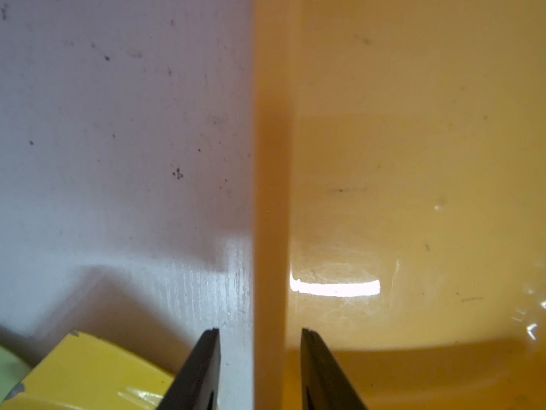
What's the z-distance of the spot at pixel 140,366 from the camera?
approx. 0.114 m
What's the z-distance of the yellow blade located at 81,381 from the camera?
approx. 0.111 m
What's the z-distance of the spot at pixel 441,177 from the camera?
approx. 0.107 m
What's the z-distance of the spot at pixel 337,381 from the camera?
approx. 0.070 m
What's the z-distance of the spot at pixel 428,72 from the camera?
approx. 0.093 m
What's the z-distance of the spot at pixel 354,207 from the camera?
approx. 0.109 m
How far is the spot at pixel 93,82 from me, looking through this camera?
approx. 0.084 m
